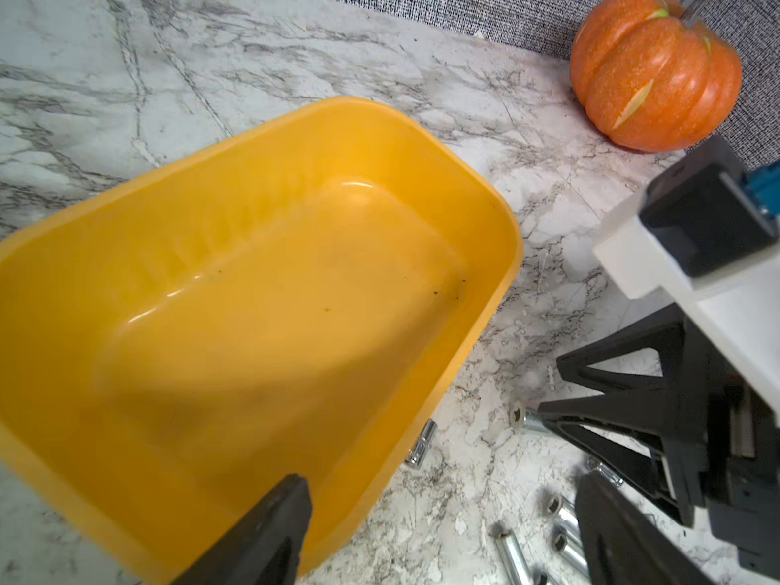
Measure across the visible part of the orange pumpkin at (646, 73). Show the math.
True span: about 20.2 cm
Edge pixels: (584, 23), (714, 128)
Apparent span = sqrt((714 - 584)^2 + (128 - 23)^2) = 167 px
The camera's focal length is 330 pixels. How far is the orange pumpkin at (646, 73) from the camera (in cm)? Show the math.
Distance = focal length * true span / apparent span = 330 * 20.2 / 167 = 39.9 cm
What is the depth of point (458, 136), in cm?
33.6
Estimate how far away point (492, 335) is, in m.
0.247
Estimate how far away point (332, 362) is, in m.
0.195
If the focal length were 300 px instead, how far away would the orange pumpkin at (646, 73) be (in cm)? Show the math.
Distance = focal length * true span / apparent span = 300 * 20.2 / 167 = 36.3 cm
